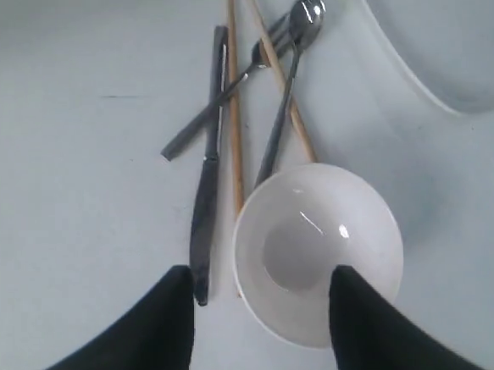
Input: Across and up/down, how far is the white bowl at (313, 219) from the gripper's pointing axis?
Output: It's 3.8cm right and 5.4cm down.
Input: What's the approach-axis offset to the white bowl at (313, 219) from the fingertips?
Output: The white bowl is 16.3cm ahead.
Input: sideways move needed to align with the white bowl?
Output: For the white bowl: 3.8cm right.
